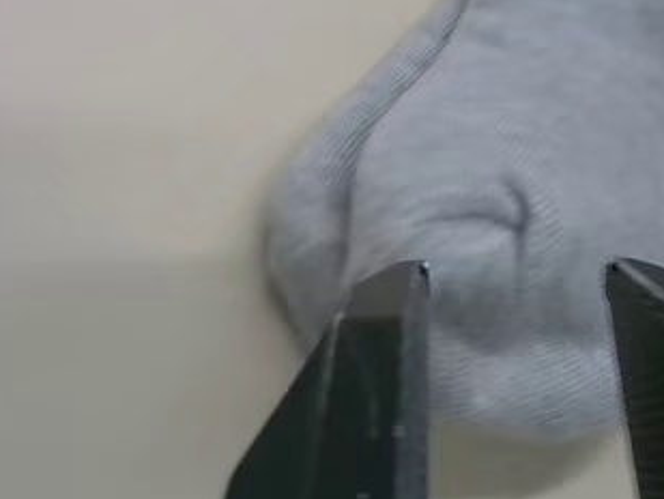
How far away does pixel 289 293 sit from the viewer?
0.489 feet

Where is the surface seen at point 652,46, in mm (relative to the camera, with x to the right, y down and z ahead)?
(80, -51, 203)

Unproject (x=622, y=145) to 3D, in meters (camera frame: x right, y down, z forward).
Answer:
(0.063, -0.023, 0.177)

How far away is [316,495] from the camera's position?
6.3cm

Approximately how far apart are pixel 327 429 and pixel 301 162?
9.8 cm

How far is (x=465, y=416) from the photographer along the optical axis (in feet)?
0.434

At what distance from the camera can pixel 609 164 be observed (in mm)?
170

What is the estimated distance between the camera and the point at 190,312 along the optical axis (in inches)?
5.80

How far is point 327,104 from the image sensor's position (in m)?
0.171

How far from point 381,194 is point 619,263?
0.062m

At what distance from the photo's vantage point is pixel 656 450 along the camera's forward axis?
0.075 metres

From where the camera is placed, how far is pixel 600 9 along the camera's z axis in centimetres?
20.6

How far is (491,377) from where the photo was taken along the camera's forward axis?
0.134 m

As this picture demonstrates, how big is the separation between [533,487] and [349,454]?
0.069 meters

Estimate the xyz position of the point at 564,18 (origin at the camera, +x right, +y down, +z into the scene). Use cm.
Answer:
(5.7, -5.7, 20.1)
